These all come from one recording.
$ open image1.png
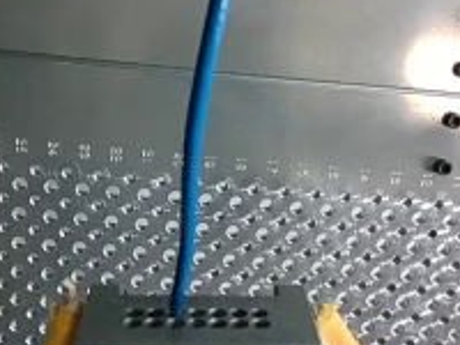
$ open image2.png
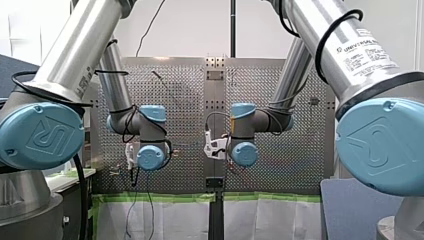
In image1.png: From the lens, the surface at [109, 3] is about 417mm away.
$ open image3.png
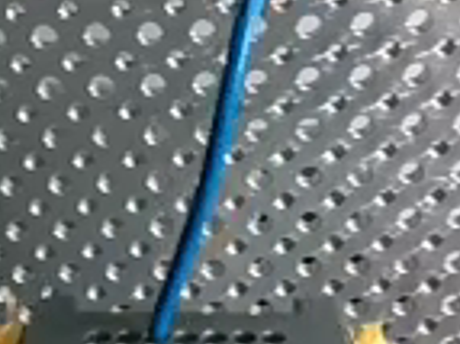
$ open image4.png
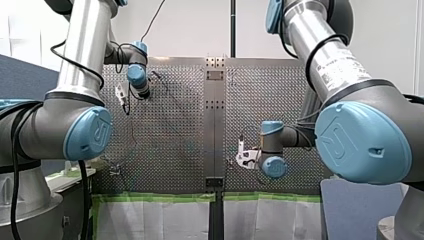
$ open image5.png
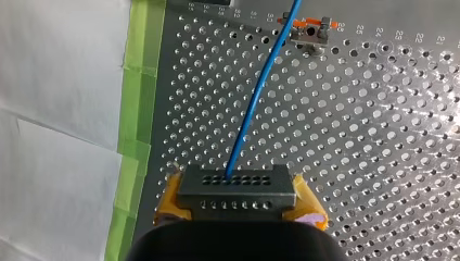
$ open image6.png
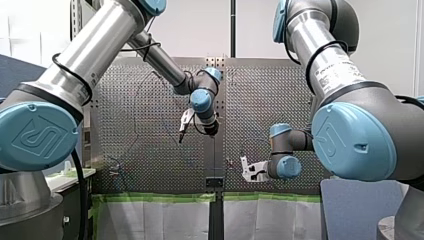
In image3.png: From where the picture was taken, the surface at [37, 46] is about 368mm away.
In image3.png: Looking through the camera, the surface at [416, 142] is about 386mm away.
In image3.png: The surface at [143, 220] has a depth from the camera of 395mm.
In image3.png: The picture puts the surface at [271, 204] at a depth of 394mm.
